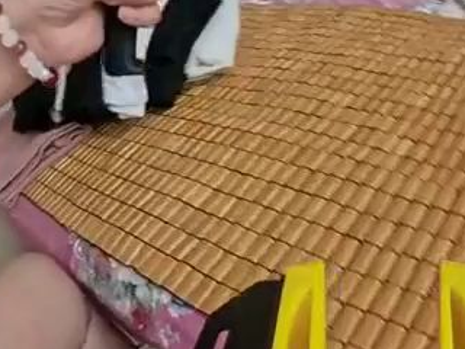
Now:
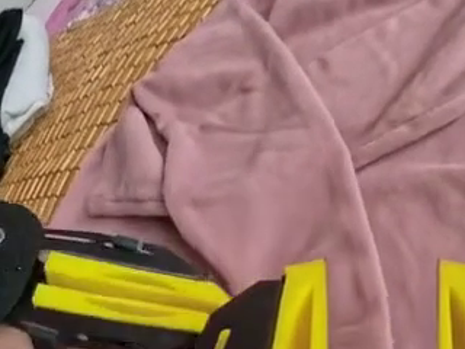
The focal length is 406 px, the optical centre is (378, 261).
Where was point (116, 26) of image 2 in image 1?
[304, 30]
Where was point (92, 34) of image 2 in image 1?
[273, 23]
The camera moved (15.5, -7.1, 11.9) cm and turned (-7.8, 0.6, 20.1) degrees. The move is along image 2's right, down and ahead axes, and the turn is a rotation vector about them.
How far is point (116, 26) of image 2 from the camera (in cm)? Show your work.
Same point in image 1: (304, 30)
Lens distortion: too large to triangulate
Depth ≈ 62.8 cm
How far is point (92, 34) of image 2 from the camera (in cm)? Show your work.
Same point in image 1: (273, 23)
Lens distortion: too large to triangulate
Depth ≈ 67.6 cm
